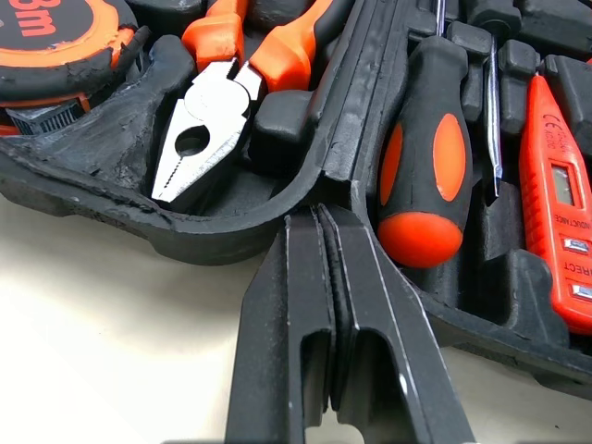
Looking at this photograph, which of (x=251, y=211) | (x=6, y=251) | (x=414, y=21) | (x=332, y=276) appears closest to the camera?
(x=332, y=276)

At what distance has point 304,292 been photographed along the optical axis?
6.1 centimetres

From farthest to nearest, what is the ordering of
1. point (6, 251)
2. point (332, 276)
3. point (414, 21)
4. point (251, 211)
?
1. point (414, 21)
2. point (6, 251)
3. point (251, 211)
4. point (332, 276)

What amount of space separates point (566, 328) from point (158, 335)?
10.6 cm

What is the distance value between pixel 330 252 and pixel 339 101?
2.35 inches

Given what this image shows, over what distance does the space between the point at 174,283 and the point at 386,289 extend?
0.069 meters

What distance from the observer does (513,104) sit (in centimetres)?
13.8

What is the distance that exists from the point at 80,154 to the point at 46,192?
0.015 m

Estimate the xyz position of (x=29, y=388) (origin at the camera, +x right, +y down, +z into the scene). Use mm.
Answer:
(-69, 44, 92)

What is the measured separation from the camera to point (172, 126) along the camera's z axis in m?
0.104

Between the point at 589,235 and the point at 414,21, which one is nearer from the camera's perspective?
the point at 589,235

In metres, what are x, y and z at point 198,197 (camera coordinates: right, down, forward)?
(-0.028, -0.006, 0.104)

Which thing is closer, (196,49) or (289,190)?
(289,190)

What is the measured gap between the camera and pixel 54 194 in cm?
8.6

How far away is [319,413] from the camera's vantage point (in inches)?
2.51

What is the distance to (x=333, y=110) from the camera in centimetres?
10.8

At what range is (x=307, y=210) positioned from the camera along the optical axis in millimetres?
90

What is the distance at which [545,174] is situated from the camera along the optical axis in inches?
4.62

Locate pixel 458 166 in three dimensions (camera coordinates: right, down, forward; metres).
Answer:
(0.045, -0.015, 0.101)

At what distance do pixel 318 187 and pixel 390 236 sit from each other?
0.023m

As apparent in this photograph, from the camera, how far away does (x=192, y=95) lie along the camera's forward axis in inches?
4.38

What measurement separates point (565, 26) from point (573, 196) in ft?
0.362
